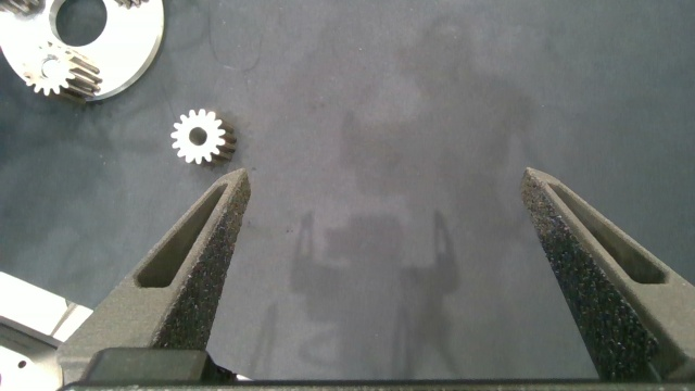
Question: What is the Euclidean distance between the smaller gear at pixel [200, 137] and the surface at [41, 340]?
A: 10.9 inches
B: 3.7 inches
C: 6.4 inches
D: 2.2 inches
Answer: A: 10.9 inches

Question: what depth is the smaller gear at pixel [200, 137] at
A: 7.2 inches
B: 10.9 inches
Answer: B: 10.9 inches

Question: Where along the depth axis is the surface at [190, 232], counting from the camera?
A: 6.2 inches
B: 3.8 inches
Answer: B: 3.8 inches

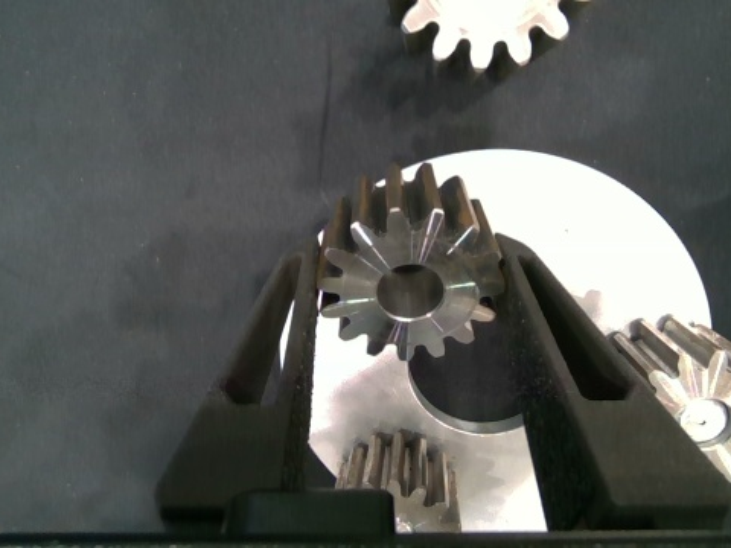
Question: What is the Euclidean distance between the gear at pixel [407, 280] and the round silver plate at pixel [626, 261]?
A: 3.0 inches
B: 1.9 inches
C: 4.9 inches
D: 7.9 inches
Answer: A: 3.0 inches

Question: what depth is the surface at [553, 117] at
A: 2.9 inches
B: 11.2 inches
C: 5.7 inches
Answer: C: 5.7 inches

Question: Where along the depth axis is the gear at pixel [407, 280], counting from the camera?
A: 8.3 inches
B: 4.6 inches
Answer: B: 4.6 inches

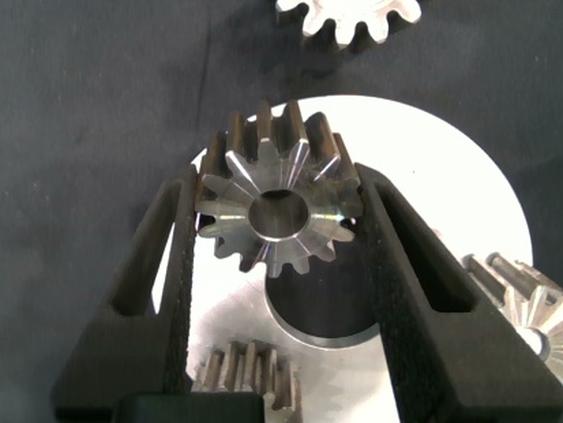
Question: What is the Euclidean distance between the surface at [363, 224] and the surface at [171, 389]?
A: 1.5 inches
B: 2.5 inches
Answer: B: 2.5 inches

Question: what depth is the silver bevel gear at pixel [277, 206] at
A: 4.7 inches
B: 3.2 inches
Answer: A: 4.7 inches

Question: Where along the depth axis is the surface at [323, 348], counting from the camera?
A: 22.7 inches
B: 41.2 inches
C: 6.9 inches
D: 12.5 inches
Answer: C: 6.9 inches

